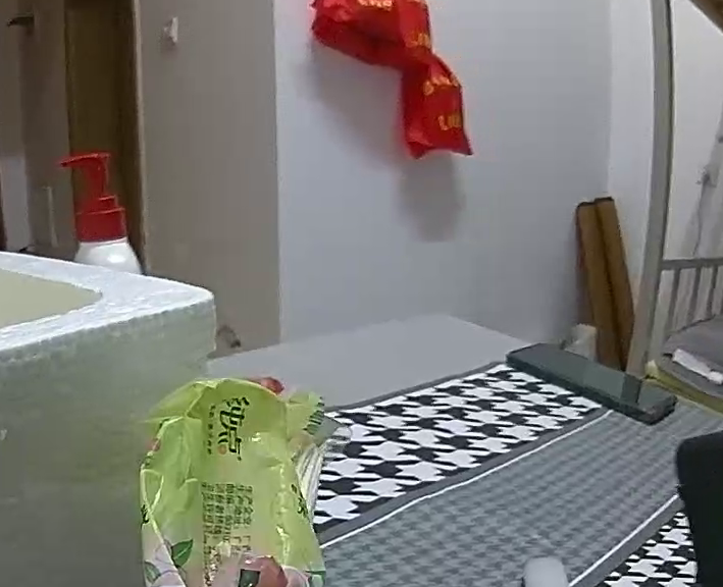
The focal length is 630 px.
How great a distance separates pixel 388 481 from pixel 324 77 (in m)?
1.280

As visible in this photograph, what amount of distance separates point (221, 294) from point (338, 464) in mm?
1393

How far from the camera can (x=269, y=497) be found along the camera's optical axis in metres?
0.113

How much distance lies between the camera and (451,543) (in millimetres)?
313

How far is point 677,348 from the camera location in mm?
1545

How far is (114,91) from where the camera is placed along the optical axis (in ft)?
8.299

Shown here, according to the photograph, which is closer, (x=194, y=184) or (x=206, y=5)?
(x=206, y=5)

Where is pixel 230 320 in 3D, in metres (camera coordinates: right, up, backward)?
(-0.356, -0.072, -1.701)

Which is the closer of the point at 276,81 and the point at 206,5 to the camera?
the point at 276,81

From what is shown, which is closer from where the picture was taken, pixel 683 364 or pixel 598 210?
pixel 683 364

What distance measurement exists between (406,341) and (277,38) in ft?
3.280

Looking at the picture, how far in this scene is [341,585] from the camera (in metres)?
0.274

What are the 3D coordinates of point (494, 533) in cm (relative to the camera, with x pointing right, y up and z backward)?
(7.7, -12.7, -32.3)

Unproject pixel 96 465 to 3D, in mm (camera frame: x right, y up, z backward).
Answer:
(-57, -36, -122)

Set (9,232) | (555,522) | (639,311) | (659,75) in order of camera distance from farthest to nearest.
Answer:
(9,232) > (639,311) > (659,75) > (555,522)

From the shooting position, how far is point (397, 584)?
0.276 m

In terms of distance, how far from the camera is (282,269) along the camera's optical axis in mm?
1500

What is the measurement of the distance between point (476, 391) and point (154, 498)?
0.453m

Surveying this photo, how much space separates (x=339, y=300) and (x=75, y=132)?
163.5cm

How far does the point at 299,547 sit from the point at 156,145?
199.0cm

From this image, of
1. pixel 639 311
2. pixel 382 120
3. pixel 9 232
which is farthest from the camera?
pixel 9 232

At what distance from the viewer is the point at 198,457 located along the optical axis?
11.2 cm

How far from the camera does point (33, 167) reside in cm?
314.9
